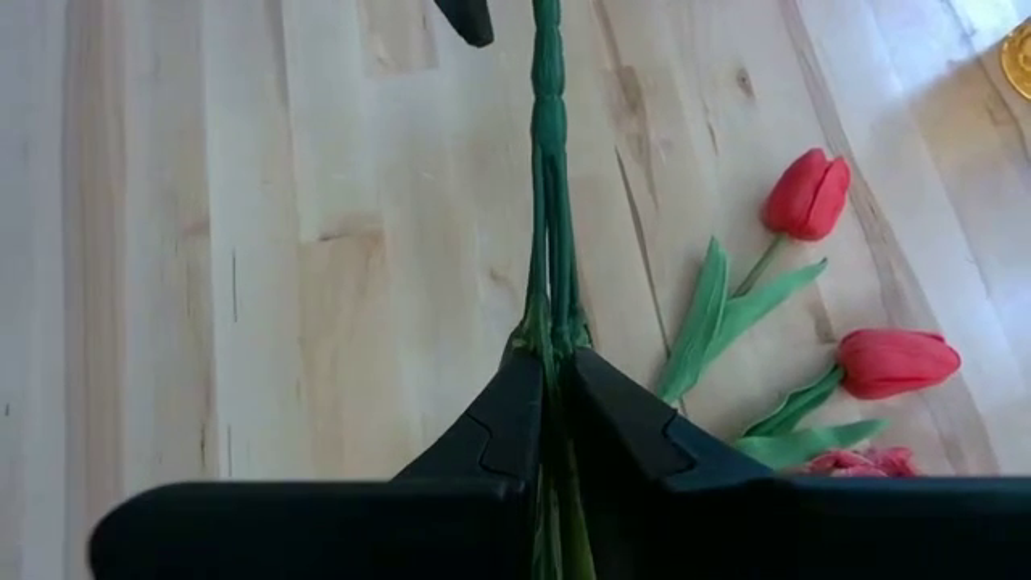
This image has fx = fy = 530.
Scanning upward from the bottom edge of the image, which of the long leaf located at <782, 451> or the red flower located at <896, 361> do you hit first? The long leaf
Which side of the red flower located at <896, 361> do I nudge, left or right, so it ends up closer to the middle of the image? Right
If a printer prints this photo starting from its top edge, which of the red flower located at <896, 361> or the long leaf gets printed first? The red flower
